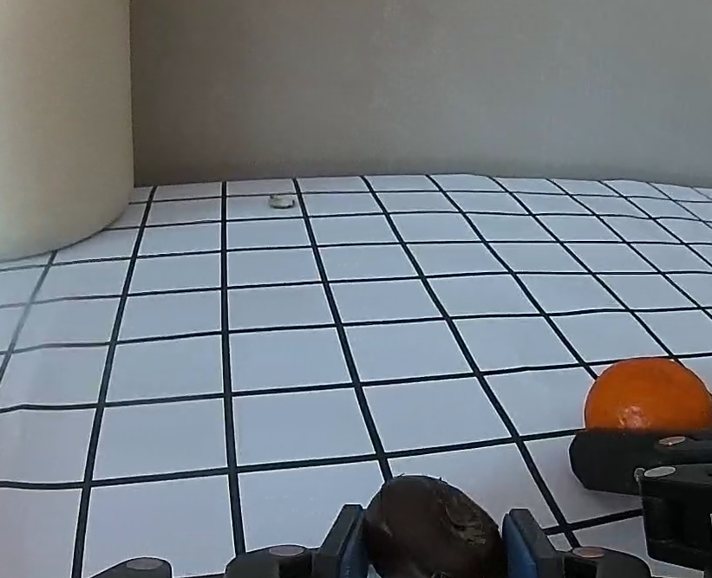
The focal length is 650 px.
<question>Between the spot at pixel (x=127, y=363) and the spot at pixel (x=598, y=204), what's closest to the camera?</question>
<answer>the spot at pixel (x=127, y=363)</answer>
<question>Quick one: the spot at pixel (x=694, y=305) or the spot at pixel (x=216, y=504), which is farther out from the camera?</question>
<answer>the spot at pixel (x=694, y=305)</answer>
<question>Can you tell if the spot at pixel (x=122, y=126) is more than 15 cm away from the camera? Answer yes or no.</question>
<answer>yes</answer>
